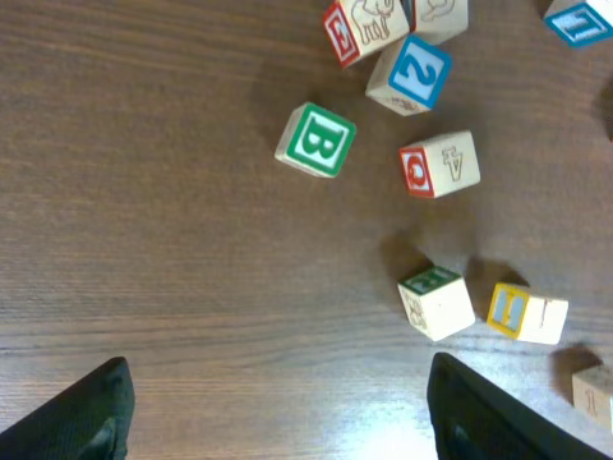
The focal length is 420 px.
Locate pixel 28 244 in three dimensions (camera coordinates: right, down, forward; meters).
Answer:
(-0.149, 0.008, 0.212)

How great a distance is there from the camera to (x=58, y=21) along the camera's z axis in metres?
0.202

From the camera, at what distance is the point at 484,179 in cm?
27.6

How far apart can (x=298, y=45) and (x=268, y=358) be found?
0.611 ft

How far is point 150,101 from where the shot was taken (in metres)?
0.218

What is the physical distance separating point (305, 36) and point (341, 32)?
2.5cm

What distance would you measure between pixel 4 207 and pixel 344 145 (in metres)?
0.181

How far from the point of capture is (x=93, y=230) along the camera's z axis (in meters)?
0.220

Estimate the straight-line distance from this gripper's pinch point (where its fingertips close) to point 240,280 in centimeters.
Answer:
15.3

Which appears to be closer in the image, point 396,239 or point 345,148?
point 345,148

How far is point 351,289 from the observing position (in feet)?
0.865

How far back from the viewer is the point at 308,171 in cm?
24.1

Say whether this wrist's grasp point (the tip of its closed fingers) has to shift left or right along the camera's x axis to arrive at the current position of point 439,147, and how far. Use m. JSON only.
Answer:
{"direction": "right", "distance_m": 0.079}

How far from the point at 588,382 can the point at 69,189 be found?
0.367 metres

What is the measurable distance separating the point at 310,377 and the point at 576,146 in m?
0.237

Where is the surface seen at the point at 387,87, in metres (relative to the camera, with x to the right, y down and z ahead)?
(0.042, -0.075, 0.221)

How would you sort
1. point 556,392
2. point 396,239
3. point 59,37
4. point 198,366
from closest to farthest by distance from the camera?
point 59,37, point 198,366, point 396,239, point 556,392

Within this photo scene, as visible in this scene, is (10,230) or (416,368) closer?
(10,230)

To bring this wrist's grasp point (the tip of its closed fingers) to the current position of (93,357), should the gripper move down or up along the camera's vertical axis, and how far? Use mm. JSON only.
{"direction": "down", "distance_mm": 39}

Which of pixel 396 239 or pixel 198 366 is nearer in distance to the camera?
pixel 198 366

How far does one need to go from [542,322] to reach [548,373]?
0.076m

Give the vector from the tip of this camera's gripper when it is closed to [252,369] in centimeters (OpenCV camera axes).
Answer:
(-2.7, 5.3, 16.0)

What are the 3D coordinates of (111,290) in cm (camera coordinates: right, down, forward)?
(-11.0, 3.4, 22.7)

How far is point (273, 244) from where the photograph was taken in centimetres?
24.7

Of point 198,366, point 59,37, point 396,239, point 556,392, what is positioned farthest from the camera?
point 556,392

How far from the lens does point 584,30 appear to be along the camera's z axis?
26.0cm

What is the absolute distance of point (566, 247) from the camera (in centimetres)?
30.1
